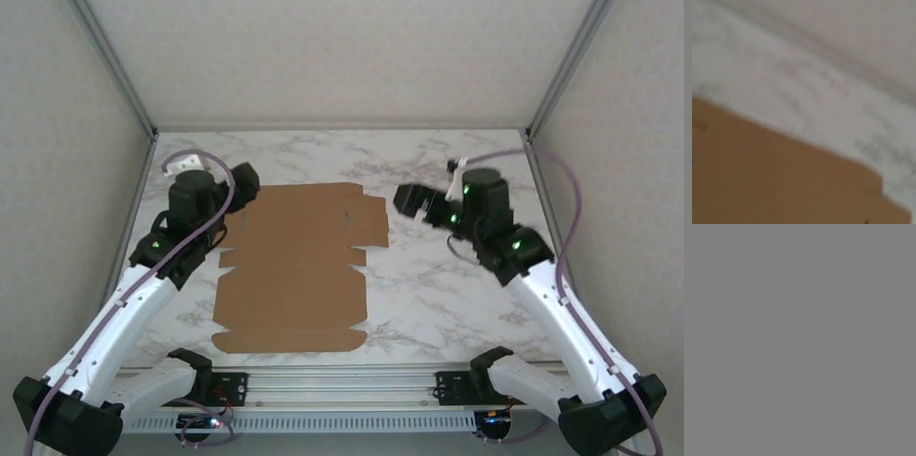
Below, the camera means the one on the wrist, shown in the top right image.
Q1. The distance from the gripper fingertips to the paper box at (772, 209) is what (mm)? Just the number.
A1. 311

